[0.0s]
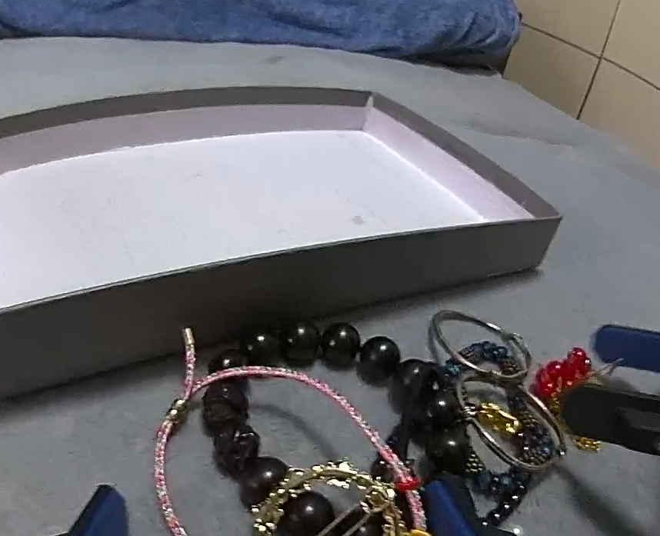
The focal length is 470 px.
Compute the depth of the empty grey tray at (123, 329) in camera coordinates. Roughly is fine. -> The estimated depth of the empty grey tray at (123, 329) from the camera is 131 millimeters.
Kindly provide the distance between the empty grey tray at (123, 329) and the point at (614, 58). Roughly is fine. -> distance from the empty grey tray at (123, 329) to the point at (614, 58) is roughly 1647 millimeters
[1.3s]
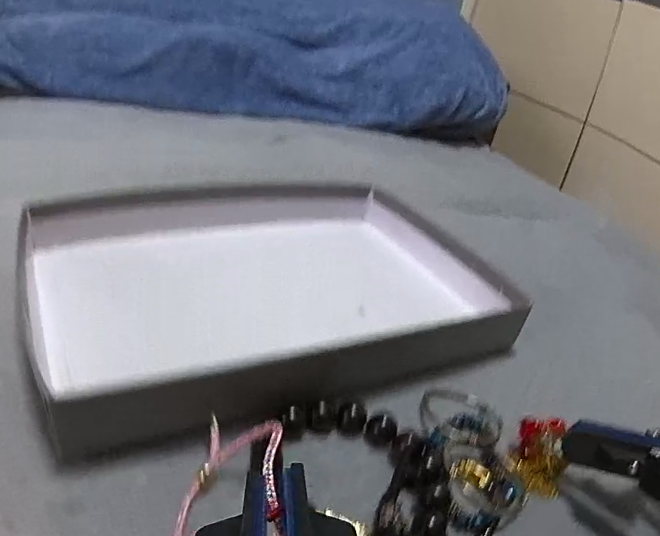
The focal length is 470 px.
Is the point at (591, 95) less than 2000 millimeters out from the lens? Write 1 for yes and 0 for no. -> 1
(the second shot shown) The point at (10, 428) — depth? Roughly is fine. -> Measured from the camera, the point at (10, 428) is 157 millimeters away.
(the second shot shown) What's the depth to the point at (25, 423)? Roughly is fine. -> Measured from the camera, the point at (25, 423) is 161 millimeters away.
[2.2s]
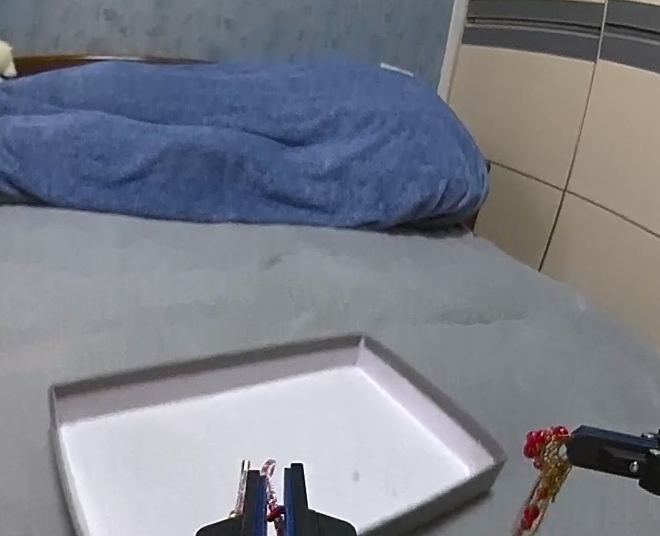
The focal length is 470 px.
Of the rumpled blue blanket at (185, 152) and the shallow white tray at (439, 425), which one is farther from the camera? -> Of the shallow white tray at (439, 425) and the rumpled blue blanket at (185, 152), the more remote from the camera is the rumpled blue blanket.
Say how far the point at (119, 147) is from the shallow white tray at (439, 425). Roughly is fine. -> Measured point to point, the point at (119, 147) and the shallow white tray at (439, 425) are 827 millimeters apart.
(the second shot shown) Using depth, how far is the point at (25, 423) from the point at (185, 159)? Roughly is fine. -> From the point at (25, 423) to the point at (185, 159) it is 398 millimeters.
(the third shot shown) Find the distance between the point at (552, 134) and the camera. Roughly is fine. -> The camera sees the point at (552, 134) at a depth of 1564 millimeters.
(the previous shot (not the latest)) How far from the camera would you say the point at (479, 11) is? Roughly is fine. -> Relative to the camera, the point at (479, 11) sits at a depth of 1848 millimeters.
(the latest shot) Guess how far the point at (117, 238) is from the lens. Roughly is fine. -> The photo places the point at (117, 238) at a depth of 705 millimeters.
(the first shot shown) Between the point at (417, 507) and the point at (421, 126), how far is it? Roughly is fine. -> The Euclidean distance from the point at (421, 126) to the point at (417, 507) measures 286 millimeters.
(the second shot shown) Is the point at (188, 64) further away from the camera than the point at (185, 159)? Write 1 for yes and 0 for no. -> 1
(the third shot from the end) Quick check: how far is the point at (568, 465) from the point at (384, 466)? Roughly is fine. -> The 3D distance between the point at (568, 465) and the point at (384, 466) comes to 79 millimeters.
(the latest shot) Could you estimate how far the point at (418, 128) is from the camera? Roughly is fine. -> Along the camera's viewing axis, the point at (418, 128) is 1117 millimeters out.
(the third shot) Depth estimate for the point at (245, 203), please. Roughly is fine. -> The camera's distance to the point at (245, 203) comes out to 980 millimeters.
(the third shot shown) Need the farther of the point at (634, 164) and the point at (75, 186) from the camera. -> Given the point at (634, 164) and the point at (75, 186), the farther one from the lens is the point at (634, 164).
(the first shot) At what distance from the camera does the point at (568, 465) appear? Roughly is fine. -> The camera is separated from the point at (568, 465) by 152 millimeters.
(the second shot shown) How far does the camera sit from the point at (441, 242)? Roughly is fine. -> The point at (441, 242) is at a depth of 374 millimeters.
